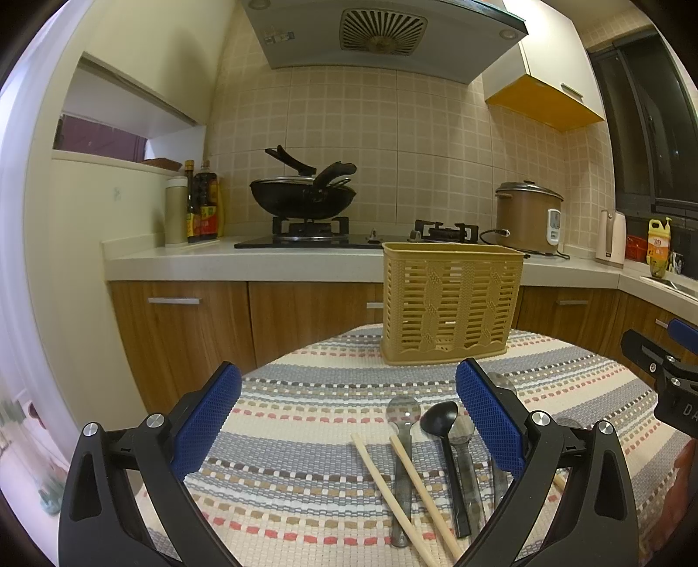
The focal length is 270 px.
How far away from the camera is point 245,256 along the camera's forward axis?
461mm

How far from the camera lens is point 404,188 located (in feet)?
3.329

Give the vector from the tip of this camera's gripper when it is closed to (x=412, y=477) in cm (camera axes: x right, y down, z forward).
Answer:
(4.8, 10.7, 3.0)

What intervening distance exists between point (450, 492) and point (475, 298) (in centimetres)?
22.4

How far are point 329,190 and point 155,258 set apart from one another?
0.435 meters

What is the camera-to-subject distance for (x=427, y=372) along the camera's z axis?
1.022ft

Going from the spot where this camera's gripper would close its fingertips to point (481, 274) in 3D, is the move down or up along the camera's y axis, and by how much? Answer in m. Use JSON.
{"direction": "up", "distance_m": 0.052}

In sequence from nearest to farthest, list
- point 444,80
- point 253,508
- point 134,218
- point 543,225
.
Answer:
point 253,508 → point 134,218 → point 543,225 → point 444,80

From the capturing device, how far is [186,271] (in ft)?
1.522

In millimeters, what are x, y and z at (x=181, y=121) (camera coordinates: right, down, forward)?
(-670, -674, 761)

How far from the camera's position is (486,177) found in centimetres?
100.8

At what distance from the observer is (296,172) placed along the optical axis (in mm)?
981

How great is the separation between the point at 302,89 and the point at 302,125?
0.180 m

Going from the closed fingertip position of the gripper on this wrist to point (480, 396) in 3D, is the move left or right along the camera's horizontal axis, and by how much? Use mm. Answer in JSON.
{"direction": "right", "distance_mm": 48}

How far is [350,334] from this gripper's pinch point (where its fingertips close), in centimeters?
28.6

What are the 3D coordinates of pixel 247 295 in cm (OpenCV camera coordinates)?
(-19.8, 1.3, 49.6)

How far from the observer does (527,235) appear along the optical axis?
75.4 centimetres

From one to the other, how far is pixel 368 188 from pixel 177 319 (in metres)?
0.827

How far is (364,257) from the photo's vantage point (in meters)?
0.472

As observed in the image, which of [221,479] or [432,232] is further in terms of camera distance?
[432,232]

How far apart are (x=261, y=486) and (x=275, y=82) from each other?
1.275 m

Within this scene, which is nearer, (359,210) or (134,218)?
(134,218)

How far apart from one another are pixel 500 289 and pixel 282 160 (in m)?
0.628

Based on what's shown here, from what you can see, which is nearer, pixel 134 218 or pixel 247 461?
pixel 247 461

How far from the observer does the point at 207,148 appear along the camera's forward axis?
0.922 m

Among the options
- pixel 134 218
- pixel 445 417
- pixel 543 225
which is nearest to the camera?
pixel 445 417

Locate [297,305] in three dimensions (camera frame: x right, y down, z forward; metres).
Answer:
(-0.098, 0.030, 0.507)
